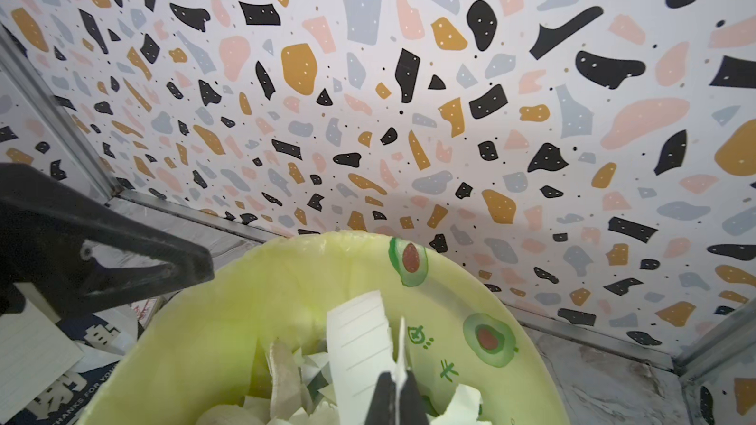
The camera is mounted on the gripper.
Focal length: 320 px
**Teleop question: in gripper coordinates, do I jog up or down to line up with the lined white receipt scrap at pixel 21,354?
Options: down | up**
down

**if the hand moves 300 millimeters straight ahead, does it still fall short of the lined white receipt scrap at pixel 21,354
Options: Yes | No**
No

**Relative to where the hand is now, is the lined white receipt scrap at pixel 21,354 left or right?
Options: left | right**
left

